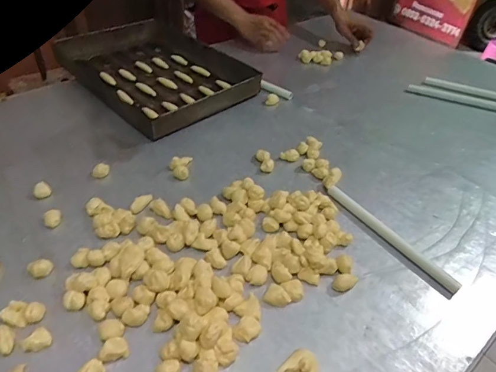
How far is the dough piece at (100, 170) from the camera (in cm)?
74.5
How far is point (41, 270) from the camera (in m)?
0.556
